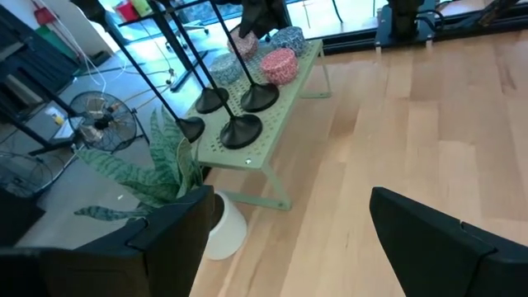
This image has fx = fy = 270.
### I need the approach-axis distance from the fingertips to the small pink woven ball at (279, 61). Round it.
Approximately 0.37 m

### Can you confirm the black candle stick holder at (259, 98) lies to the right of the end effector? Reply YES or NO.
NO

### In the approach direction, what's the distance between the fingertips and the black candle stick holder at (259, 98)? Round it.
Approximately 0.35 m

